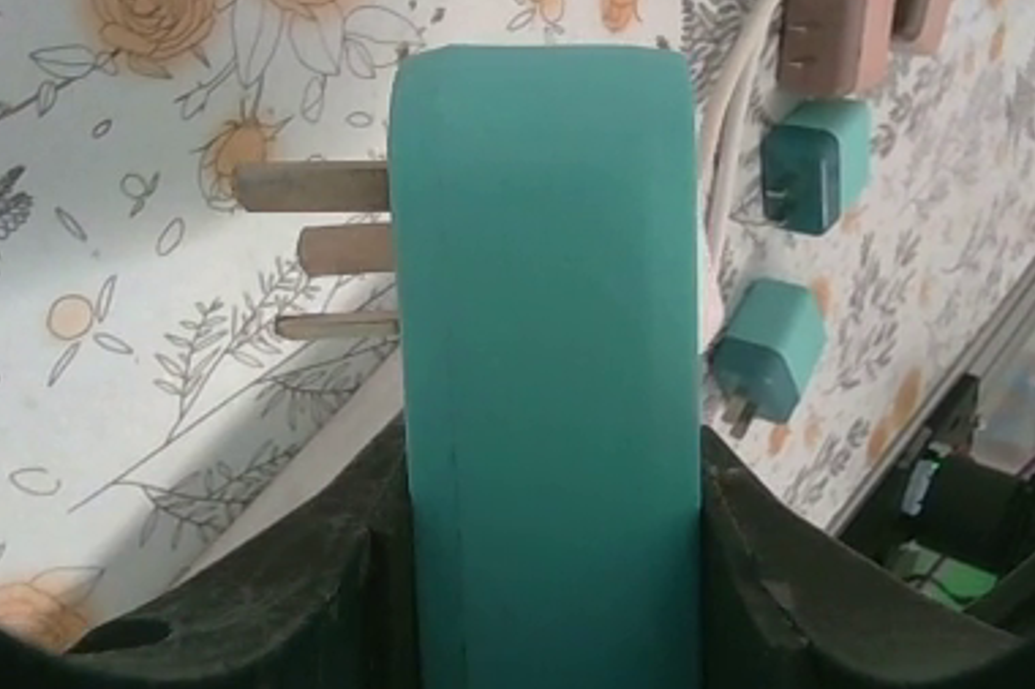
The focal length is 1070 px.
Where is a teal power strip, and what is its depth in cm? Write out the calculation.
Position in the image: (540, 162)
Opposite edges: (414, 502), (697, 497)
Size in pixels = √((697 − 414)² + (502 − 497)²) = 283 px
Actual size ≈ 2.9 cm
Depth = focal length × actual size / size in pixels = 1070 × 2.9 / 283 = 11.0 cm
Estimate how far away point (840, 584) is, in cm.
8.6
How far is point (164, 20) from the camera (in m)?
0.208
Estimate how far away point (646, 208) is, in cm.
10.7
